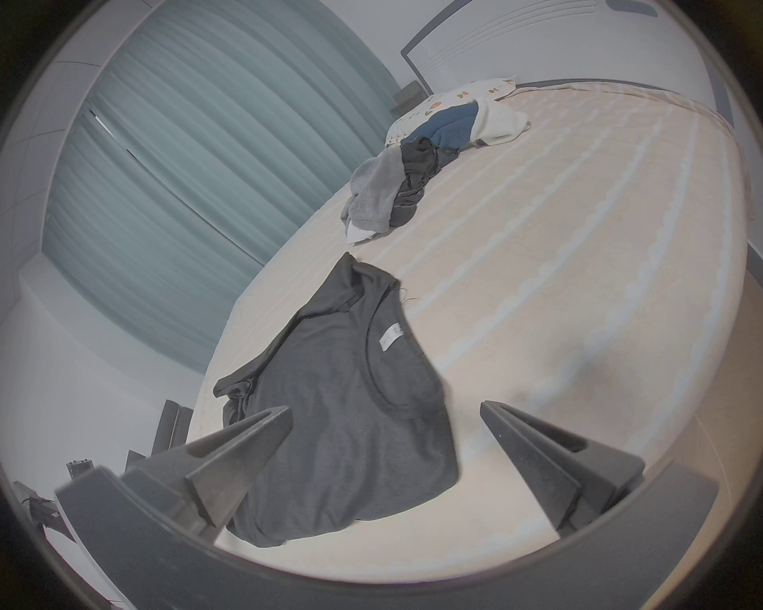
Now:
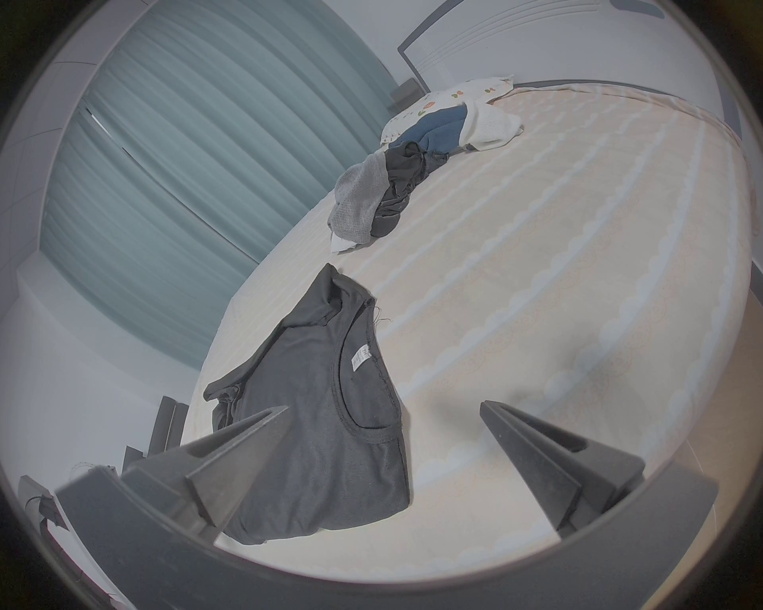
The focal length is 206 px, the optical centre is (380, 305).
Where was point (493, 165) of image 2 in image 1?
[505, 157]
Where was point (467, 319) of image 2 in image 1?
[499, 290]
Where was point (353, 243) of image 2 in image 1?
[371, 233]
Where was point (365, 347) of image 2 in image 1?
[395, 326]
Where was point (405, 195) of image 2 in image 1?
[420, 188]
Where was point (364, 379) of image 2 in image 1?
[396, 358]
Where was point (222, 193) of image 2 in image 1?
[228, 195]
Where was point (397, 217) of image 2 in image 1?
[415, 207]
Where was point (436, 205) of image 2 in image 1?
[453, 195]
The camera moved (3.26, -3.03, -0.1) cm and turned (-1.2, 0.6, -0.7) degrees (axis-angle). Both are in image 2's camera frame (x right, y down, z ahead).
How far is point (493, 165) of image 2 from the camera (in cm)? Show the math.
Same point in image 1: (505, 157)
Lens distortion: too large to triangulate
Depth by eye ~ 29.2 cm
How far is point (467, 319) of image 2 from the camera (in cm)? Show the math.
Same point in image 1: (499, 290)
Lens distortion: too large to triangulate
Depth by eye ~ 18.7 cm
